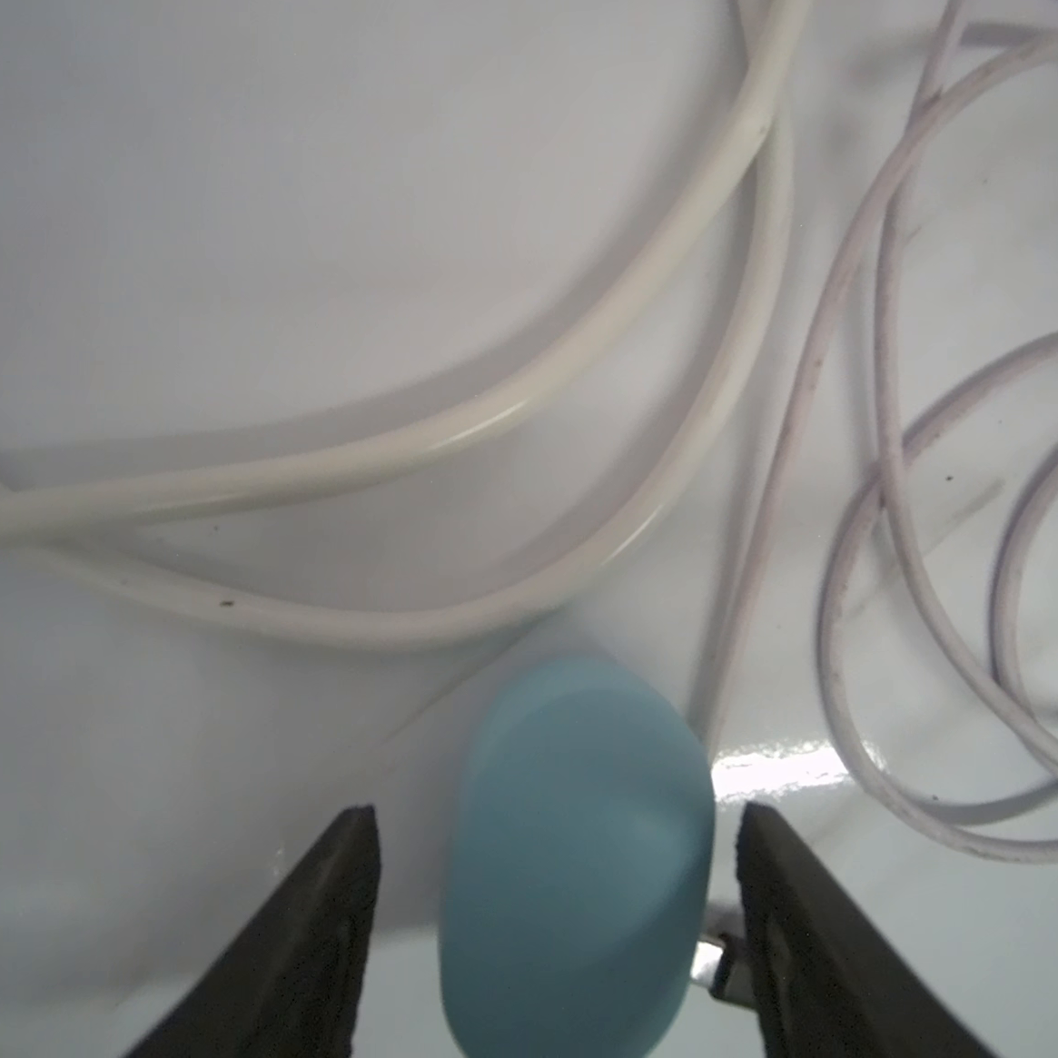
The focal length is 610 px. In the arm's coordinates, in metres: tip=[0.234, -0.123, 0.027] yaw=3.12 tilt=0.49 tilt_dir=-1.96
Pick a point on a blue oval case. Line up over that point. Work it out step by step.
Blue oval case: at (575, 865)
Where the gripper would land: (562, 845)
Offset right in the image: about -0.001 m
Offset up in the image: about 0.006 m (as if seen from straight overhead; perspective puts the point's pixel below the landing spot)
Image right, in the arm's axes = (cos(yaw), sin(yaw)) = (cos(3.12), sin(3.12)) = (-1.000, 0.022)
Image up, in the arm's axes = (-sin(yaw), cos(yaw)) = (-0.022, -1.000)
Move = offset right * image right + offset up * image up = -0.001 * (-1.000, 0.022) + 0.006 * (-0.022, -1.000) = (0.001, -0.006) m
Target = tip + move = (0.234, -0.123) + (0.001, -0.006) = (0.235, -0.129) m
Distance to move = sqrt(0.001^2 + (-0.006)^2) = 0.006 m
Already lined up (within 0.02 m)? 0.006 < 0.02, so yes
